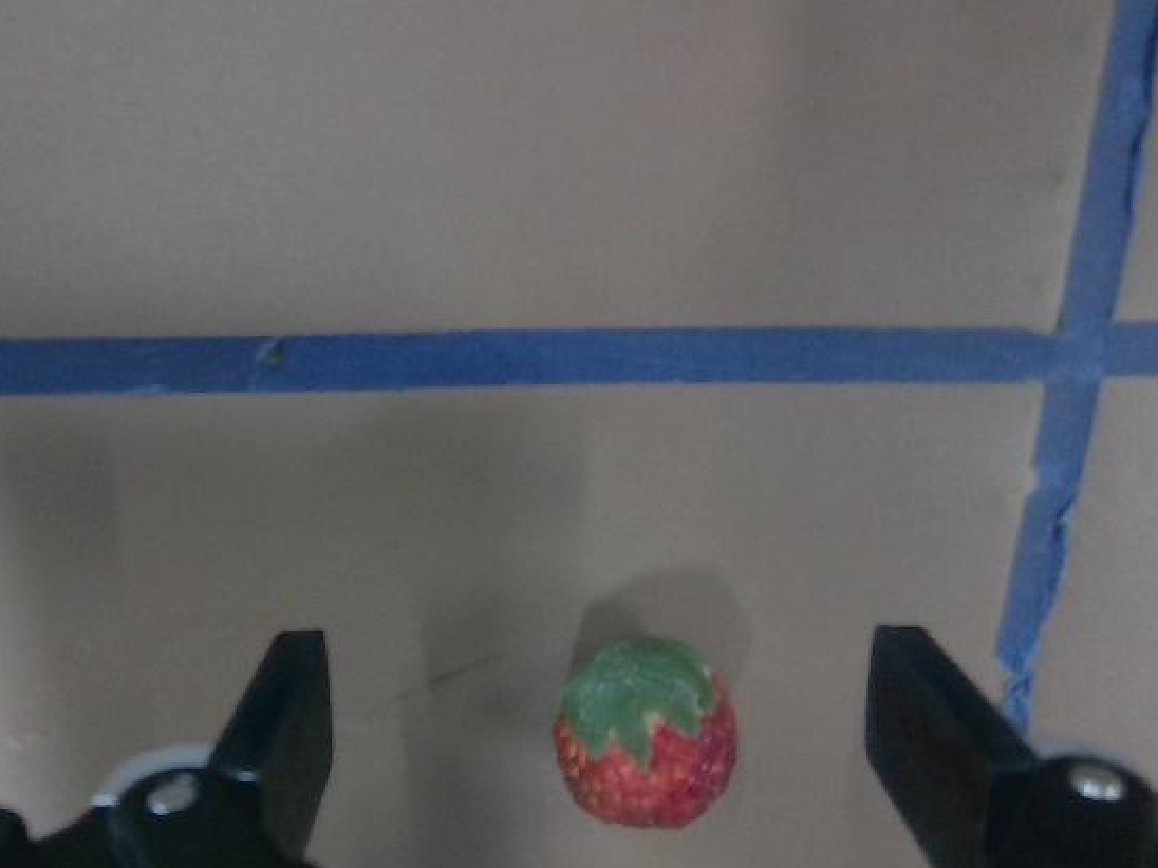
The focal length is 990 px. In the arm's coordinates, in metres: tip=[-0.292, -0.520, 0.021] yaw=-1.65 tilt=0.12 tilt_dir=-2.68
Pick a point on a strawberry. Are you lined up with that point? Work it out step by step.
Strawberry: at (647, 736)
Spot straight below the gripper: (590, 638)
Gap right in the image ≈ 0.008 m
Gap up in the image ≈ -0.009 m
Image right, in the arm's axes = (cos(yaw), sin(yaw)) = (cos(-1.65), sin(-1.65)) = (-0.079, -0.997)
Image up, in the arm's axes = (-sin(yaw), cos(yaw)) = (0.997, -0.079)
Move = gap right × image right + gap up × image up = 0.008 × (-0.079, -0.997) + (-0.009) × (0.997, -0.079) = (-0.010, -0.007) m
Target = tip + move = (-0.292, -0.520) + (-0.010, -0.007) = (-0.302, -0.527) m
Length of the move = √((-0.010)² + (-0.007)²) = 0.012 m
Lined up (within 0.02 m)? 0.012 < 0.02, so yes
